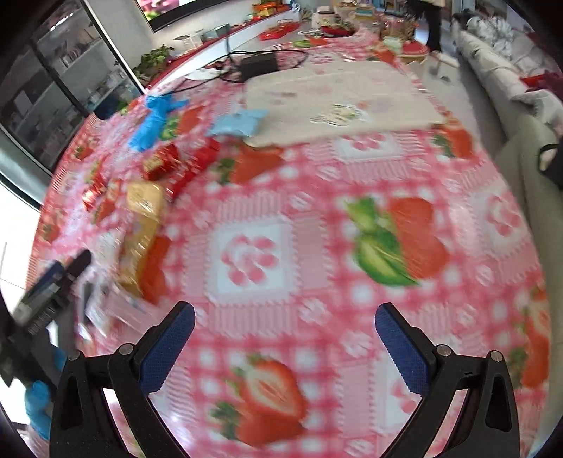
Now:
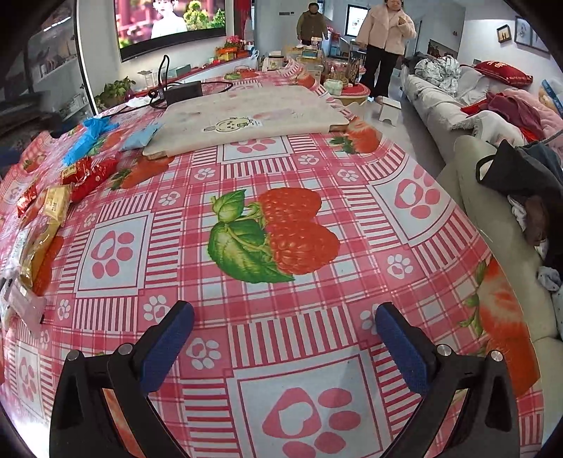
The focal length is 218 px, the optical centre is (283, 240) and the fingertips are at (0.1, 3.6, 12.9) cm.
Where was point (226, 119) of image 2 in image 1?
[330, 106]
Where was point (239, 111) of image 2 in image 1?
[335, 95]
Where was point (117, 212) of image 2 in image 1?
[239, 212]
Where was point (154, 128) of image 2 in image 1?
[254, 115]
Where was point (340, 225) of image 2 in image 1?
[449, 237]
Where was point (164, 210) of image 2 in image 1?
[299, 214]
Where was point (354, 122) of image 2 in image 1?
[447, 117]
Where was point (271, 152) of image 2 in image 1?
[386, 152]
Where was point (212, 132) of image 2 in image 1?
[323, 125]
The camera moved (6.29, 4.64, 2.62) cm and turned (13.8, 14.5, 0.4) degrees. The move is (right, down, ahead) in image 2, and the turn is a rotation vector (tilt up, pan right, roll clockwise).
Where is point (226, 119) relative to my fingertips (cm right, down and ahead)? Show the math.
Match in image 1: (330, 106)
Lens distortion: noticeable, but triangulation still works here
Without the rotation = (330, 106) rotated by (-13.8, -14.5, -0.4) degrees = (271, 172)
Parallax in y = 172 − 119 = 53 px
Pixels from centre = 172 − 240 = -68 px
Depth = (focal length × move down − pixels from centre × move ahead) / parallax = (218 × 4.64 − (-68) × 2.62) / 53 = (1011.52 − (-178.16)) / 53 = 1189.68 / 53 = 22.4 cm
Right of the camera ≈ -6.8 cm
Down from the camera ≈ -14.5 cm
Offset = (right, down, depth) − fingertips = (-6.8, -14.5, 22.4) − (0.1, 3.6, 12.9) = (-6.9, -18.1, 9.5) cm
Between the fingers? no
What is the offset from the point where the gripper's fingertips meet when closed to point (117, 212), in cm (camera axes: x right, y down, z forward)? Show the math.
Match in image 1: (239, 212)
Lens distortion: too large to triangulate
Depth by eye ≈ 15.4 cm
Right of the camera ≈ -15.0 cm
Down from the camera ≈ -2.6 cm
Offset = (right, down, depth) − fingertips = (-15.0, -2.6, 15.4) − (0.1, 3.6, 12.9) = (-15.1, -6.2, 2.5) cm
Between the fingers? no
